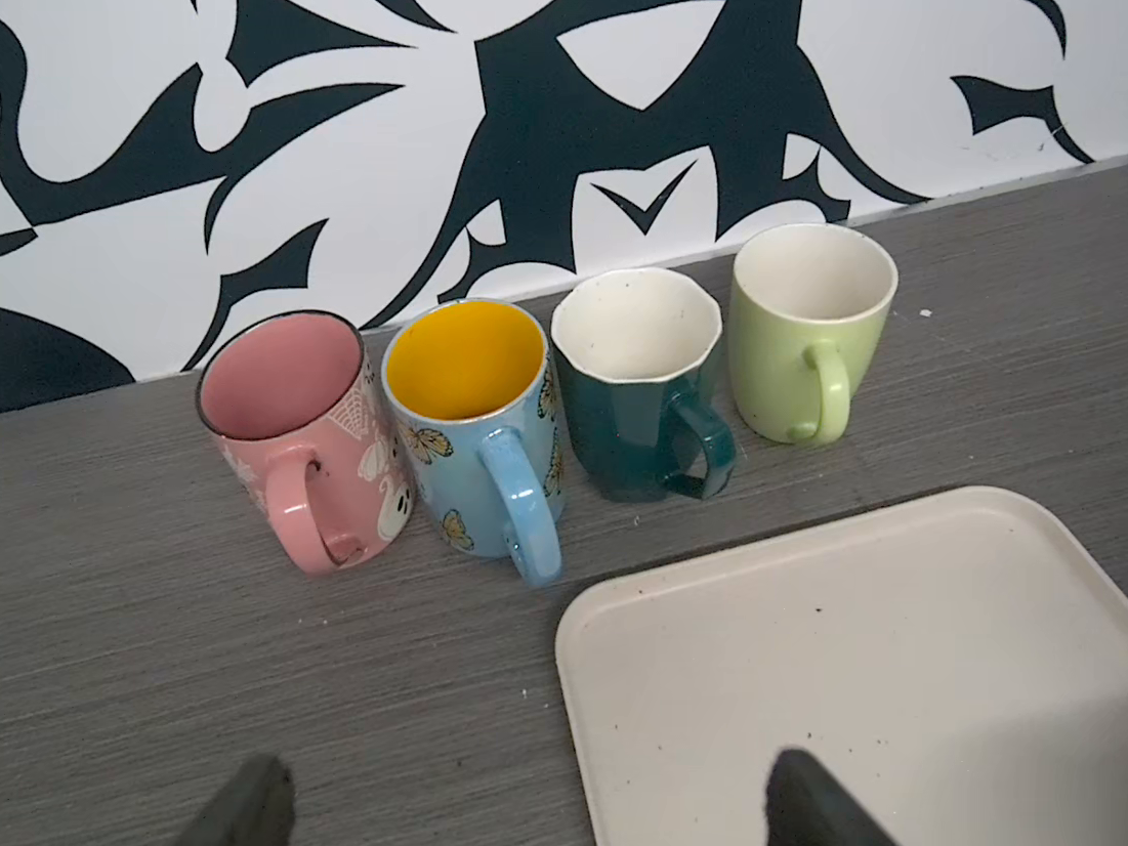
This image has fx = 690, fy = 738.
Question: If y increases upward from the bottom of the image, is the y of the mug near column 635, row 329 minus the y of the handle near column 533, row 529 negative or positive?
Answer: positive

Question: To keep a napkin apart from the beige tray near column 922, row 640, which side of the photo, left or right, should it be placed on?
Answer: left

